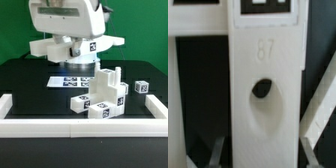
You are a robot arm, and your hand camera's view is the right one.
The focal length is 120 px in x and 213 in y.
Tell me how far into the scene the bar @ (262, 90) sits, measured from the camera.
22.7 centimetres
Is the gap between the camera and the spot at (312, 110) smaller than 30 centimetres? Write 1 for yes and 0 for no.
1
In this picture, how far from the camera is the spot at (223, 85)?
22.5 centimetres
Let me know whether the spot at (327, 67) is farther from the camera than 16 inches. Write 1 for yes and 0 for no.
0
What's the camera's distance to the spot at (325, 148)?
23.4 centimetres
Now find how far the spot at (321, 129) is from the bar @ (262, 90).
10.7 centimetres
